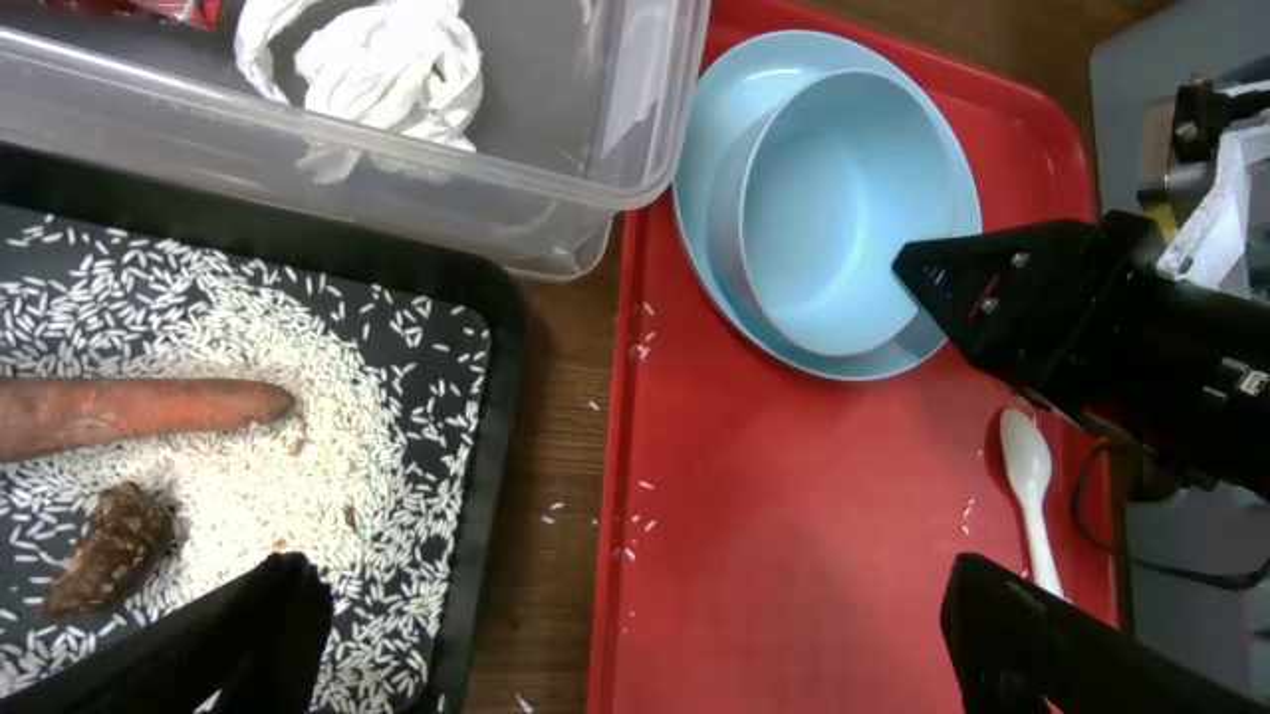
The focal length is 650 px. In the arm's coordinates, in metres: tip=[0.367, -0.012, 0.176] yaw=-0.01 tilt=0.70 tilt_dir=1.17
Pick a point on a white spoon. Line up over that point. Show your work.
White spoon: at (1028, 465)
Spot straight below the gripper: (501, 520)
Error right in the image: about 0.290 m
Error up in the image: about 0.025 m
Image right, in the arm's axes = (cos(yaw), sin(yaw)) = (cos(-0.01), sin(-0.01)) = (1.000, -0.010)
Image up, in the arm's axes = (-sin(yaw), cos(yaw)) = (0.010, 1.000)
Move = error right * image right + error up * image up = 0.290 * (1.000, -0.010) + 0.025 * (0.010, 1.000) = (0.290, 0.022) m
New position = tip + move = (0.367, -0.012) + (0.290, 0.022) = (0.657, 0.010) m
Distance to move = sqrt(0.290^2 + 0.022^2) = 0.291 m
Lined up already (within 0.02 m)? 0.291 >= 0.02, so no
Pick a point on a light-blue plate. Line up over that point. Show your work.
Light-blue plate: at (782, 60)
Spot straight below the gripper: (501, 520)
Error right in the image: about 0.140 m
Error up in the image: about 0.238 m
Image right, in the arm's axes = (cos(yaw), sin(yaw)) = (cos(-0.01), sin(-0.01)) = (1.000, -0.010)
Image up, in the arm's axes = (-sin(yaw), cos(yaw)) = (0.010, 1.000)
Move = error right * image right + error up * image up = 0.140 * (1.000, -0.010) + 0.238 * (0.010, 1.000) = (0.142, 0.237) m
New position = tip + move = (0.367, -0.012) + (0.142, 0.237) = (0.509, 0.225) m
Distance to move = sqrt(0.142^2 + 0.237^2) = 0.276 m
Lined up already (within 0.02 m)? 0.276 >= 0.02, so no
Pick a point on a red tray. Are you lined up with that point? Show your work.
Red tray: at (768, 603)
Spot straight below the gripper: (501, 520)
Error right in the image: about 0.128 m
Error up in the image: about -0.041 m
Image right, in the arm's axes = (cos(yaw), sin(yaw)) = (cos(-0.01), sin(-0.01)) = (1.000, -0.010)
Image up, in the arm's axes = (-sin(yaw), cos(yaw)) = (0.010, 1.000)
Move = error right * image right + error up * image up = 0.128 * (1.000, -0.010) + (-0.041) * (0.010, 1.000) = (0.128, -0.042) m
New position = tip + move = (0.367, -0.012) + (0.128, -0.042) = (0.495, -0.054) m
Distance to move = sqrt(0.128^2 + (-0.042)^2) = 0.135 m
Lined up (within 0.02 m)? 0.135 >= 0.02, so no
